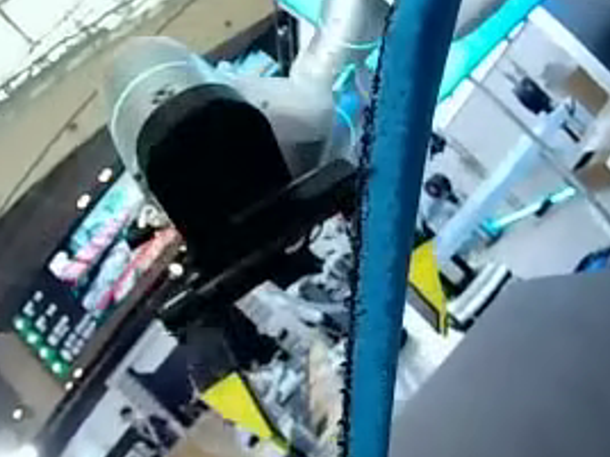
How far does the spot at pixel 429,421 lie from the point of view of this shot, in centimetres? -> Looking through the camera, the spot at pixel 429,421 is about 81.2 cm away.
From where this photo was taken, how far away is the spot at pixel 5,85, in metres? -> Relative to the camera, the spot at pixel 5,85 sits at a depth of 5.121 m.
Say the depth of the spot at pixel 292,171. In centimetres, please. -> Relative to the camera, the spot at pixel 292,171 sits at a depth of 43.0 cm.
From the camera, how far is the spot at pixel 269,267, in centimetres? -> The camera is separated from the spot at pixel 269,267 by 26.3 cm.
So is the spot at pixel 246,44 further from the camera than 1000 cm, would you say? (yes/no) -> No
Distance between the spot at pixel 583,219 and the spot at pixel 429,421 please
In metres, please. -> The distance separating the spot at pixel 583,219 and the spot at pixel 429,421 is roughly 2.839 m.
